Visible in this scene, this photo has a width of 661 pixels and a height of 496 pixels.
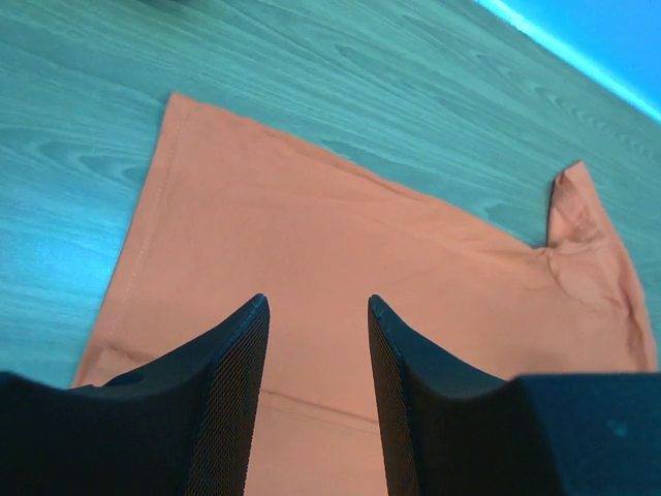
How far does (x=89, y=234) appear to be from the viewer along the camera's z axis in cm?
26.9

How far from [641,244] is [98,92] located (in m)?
0.637

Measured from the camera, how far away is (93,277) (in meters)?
0.267

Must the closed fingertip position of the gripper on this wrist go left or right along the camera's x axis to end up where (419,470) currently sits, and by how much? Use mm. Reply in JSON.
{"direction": "right", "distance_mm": 20}

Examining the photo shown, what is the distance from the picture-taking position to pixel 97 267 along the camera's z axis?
26.9 cm

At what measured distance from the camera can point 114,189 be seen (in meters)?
0.278

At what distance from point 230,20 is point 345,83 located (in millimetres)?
109

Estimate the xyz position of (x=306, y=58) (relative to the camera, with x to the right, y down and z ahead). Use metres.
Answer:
(-0.024, -0.171, 0.354)

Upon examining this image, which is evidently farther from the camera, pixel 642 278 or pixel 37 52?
pixel 642 278

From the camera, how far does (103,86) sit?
11.15 inches

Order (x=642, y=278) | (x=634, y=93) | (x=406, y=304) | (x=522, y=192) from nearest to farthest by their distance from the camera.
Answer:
1. (x=406, y=304)
2. (x=522, y=192)
3. (x=642, y=278)
4. (x=634, y=93)

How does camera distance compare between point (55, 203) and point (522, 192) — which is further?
point (522, 192)

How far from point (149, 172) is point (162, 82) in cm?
7.1

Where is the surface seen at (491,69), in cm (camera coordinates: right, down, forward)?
(17.7, -20.6, 45.1)

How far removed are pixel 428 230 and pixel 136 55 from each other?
0.923 feet

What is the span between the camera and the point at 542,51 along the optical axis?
49.4 centimetres

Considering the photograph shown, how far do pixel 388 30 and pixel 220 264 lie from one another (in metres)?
0.283

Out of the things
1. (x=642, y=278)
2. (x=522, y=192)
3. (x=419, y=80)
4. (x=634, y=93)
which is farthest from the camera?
(x=634, y=93)

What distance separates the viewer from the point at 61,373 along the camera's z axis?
25.4 centimetres

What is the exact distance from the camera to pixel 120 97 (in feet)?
0.941

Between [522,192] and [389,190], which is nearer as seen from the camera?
[389,190]

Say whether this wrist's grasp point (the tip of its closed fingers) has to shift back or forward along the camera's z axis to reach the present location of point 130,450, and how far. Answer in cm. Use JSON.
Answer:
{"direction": "back", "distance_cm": 9.6}

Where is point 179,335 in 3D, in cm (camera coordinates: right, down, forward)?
(-10.9, 5.8, 28.5)

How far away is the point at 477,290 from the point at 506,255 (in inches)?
2.23

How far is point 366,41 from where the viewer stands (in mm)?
383

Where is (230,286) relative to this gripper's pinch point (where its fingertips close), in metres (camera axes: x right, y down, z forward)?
(-0.070, 0.007, 0.154)

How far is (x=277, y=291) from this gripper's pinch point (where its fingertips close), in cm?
17.3
